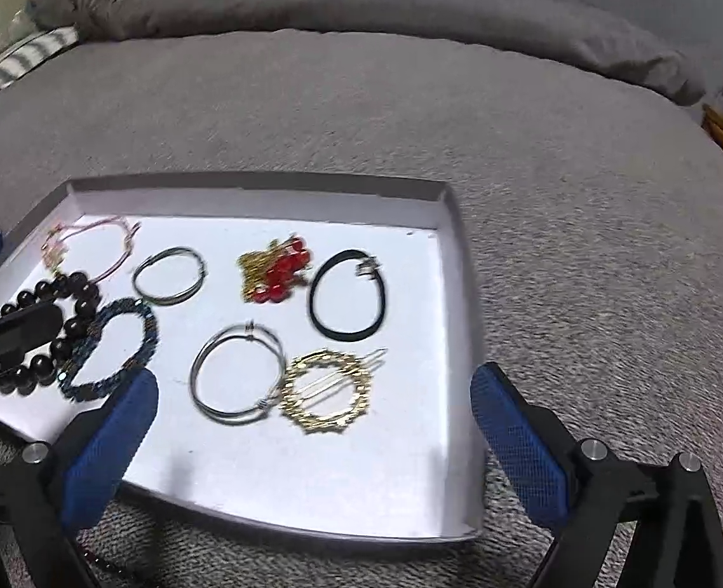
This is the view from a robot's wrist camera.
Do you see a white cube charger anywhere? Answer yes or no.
no
camera to the spot at pixel x=10, y=382 distance pls
Tell me briefly.
I'd estimate 0.142 m.
